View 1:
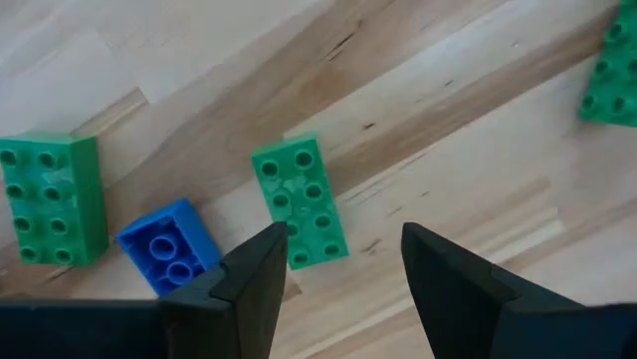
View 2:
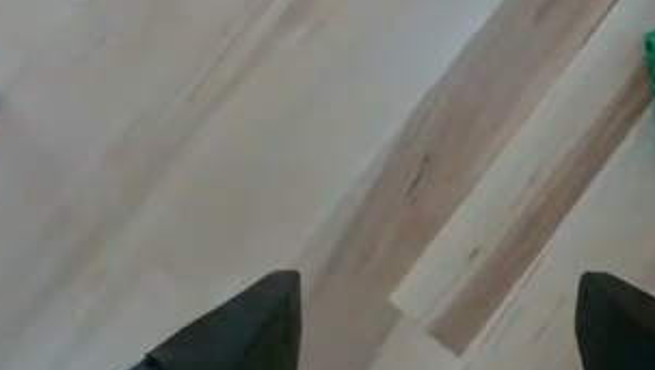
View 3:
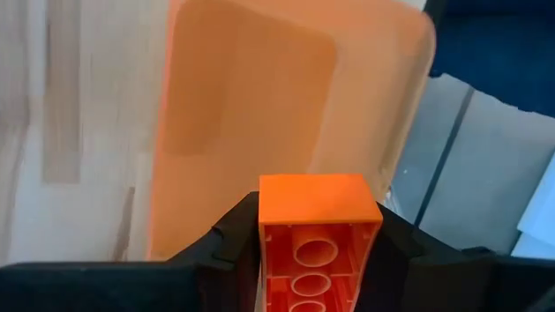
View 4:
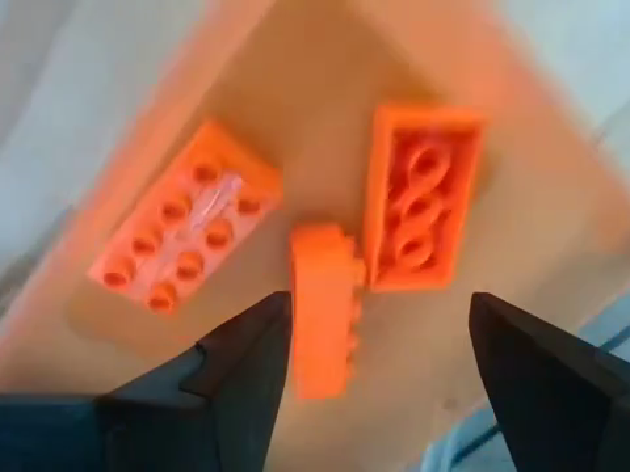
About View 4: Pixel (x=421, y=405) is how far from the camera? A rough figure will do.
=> 9in
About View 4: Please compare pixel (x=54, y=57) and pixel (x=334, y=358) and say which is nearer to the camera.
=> Pixel (x=54, y=57)
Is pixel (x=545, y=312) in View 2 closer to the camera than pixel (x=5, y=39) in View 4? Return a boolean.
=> False
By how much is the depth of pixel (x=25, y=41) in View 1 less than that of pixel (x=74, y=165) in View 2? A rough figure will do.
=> 6in
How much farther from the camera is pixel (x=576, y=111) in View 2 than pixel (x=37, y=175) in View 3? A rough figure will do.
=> 7in
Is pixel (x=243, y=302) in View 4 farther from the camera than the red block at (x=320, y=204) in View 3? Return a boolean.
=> True
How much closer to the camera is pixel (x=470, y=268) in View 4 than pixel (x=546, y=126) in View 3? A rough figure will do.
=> 77in
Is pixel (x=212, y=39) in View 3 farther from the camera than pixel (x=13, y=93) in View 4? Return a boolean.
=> True
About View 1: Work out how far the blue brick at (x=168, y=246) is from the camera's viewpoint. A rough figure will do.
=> 6in
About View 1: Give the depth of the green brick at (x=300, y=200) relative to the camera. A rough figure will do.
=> 6in
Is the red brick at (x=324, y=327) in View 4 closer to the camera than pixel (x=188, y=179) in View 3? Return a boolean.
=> True
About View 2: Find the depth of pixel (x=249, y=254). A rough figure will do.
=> 12in
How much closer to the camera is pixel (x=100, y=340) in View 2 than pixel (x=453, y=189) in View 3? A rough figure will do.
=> 65in
